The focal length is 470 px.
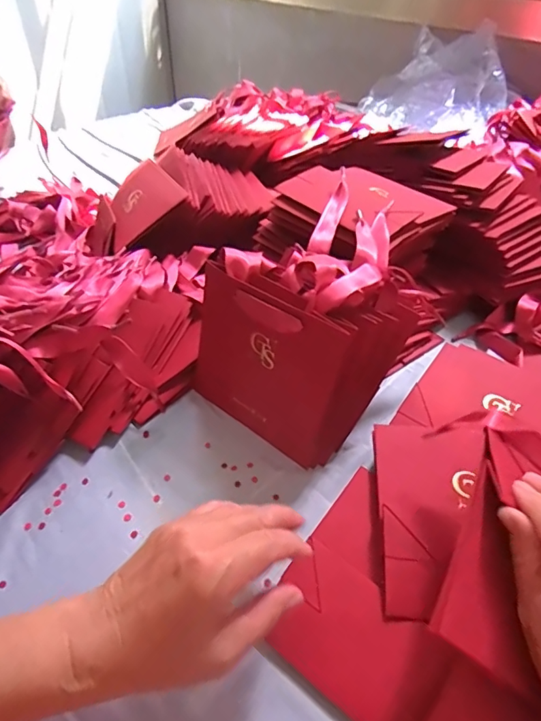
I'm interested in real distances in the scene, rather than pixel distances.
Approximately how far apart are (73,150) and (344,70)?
2.493 feet

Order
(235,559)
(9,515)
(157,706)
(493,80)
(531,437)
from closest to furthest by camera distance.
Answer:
1. (235,559)
2. (157,706)
3. (531,437)
4. (9,515)
5. (493,80)

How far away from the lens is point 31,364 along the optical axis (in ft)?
1.252

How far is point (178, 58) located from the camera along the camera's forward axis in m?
1.886

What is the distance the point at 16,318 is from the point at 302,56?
4.329ft

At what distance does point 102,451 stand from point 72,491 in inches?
1.62

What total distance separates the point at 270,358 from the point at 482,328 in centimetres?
29.4

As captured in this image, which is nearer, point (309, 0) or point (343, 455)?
point (343, 455)

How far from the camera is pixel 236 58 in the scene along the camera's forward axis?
1.614 meters

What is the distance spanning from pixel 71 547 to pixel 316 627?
187 mm

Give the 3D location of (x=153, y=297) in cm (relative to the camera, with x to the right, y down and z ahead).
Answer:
(-11.4, -6.2, 46.0)

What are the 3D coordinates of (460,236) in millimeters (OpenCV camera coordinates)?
(218, -143, 540)

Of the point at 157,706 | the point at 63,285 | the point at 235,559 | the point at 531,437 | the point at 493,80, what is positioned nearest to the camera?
the point at 235,559

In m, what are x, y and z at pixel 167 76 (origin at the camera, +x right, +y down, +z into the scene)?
(-0.423, -1.162, 1.928)

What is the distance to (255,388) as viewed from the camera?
414 millimetres

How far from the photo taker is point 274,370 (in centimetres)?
38.9

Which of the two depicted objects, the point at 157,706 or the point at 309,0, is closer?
the point at 157,706

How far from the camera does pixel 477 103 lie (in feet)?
3.422

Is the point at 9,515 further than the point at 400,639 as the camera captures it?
Yes

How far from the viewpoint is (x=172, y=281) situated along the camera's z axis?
49.3 cm

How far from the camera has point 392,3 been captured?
1.679m

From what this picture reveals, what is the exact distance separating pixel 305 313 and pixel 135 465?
0.195 meters

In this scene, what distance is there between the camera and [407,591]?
0.989 ft
